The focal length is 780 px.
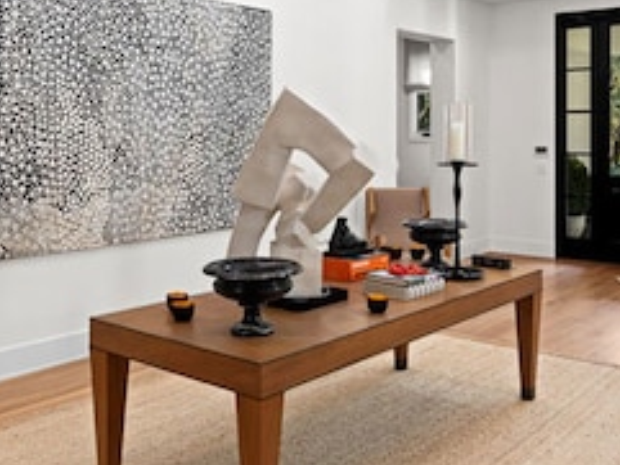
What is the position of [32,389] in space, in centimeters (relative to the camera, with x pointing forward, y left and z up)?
(381, 132, -73)

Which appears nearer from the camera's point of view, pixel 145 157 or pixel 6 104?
pixel 6 104

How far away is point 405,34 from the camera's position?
6688 millimetres

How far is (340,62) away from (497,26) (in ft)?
8.26

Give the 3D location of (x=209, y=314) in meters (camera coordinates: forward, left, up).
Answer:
(2.70, 0.34, -0.27)

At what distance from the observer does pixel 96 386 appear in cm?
262

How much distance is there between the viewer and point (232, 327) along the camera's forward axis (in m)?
2.47

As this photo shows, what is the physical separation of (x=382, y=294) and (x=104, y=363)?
101cm

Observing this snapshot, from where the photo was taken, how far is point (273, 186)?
283 cm

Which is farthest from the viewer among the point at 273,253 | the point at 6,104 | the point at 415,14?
the point at 415,14

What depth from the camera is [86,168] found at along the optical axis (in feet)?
13.7

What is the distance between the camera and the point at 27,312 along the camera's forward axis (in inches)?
159

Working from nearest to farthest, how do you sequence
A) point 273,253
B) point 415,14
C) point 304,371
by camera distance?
point 304,371
point 273,253
point 415,14

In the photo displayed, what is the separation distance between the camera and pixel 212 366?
227 cm

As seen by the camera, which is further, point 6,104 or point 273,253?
point 6,104

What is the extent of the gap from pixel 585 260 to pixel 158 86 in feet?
15.4

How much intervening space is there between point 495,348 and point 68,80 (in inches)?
108

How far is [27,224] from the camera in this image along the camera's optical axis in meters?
3.94

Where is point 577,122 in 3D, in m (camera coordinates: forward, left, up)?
(7.35, -2.55, 1.08)

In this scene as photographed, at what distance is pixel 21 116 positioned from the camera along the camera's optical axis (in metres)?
3.83

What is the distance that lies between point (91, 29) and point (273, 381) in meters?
2.67

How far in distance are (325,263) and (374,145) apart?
310cm

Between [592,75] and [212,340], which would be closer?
[212,340]
